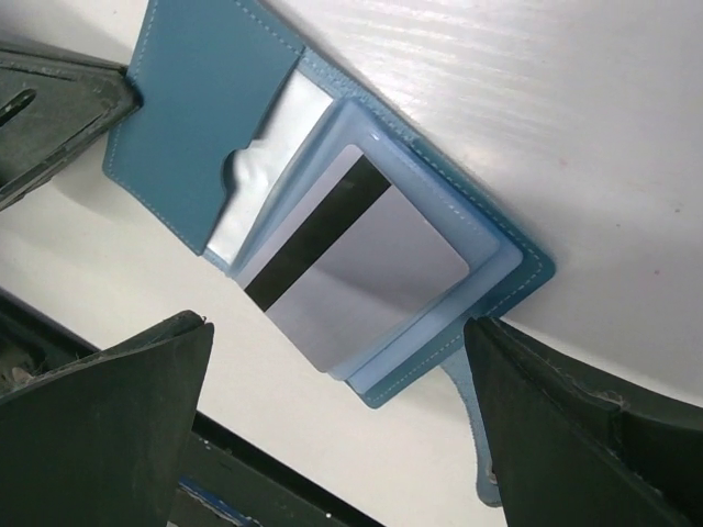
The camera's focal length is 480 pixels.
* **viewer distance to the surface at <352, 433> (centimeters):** 23
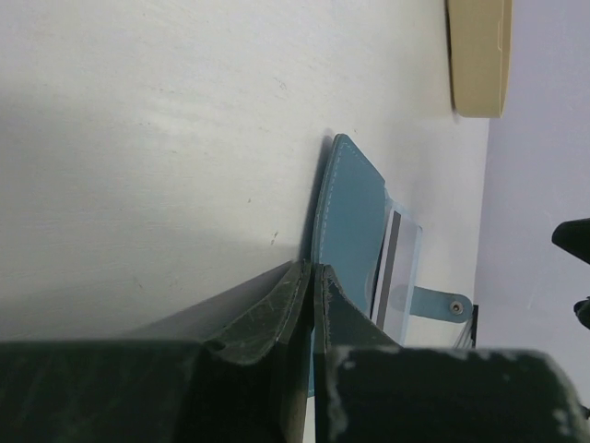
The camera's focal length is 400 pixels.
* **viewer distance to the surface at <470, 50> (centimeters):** 33
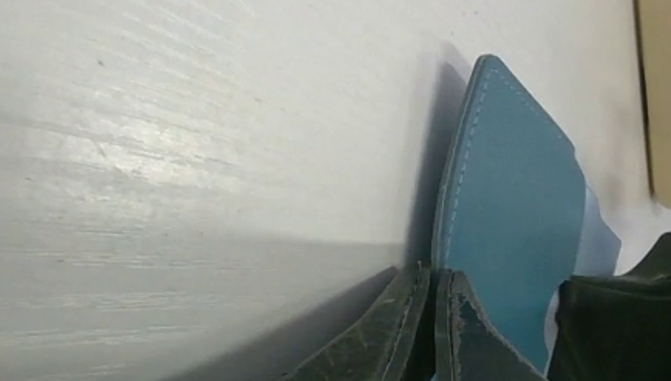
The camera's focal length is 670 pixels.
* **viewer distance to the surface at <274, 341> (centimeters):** 12
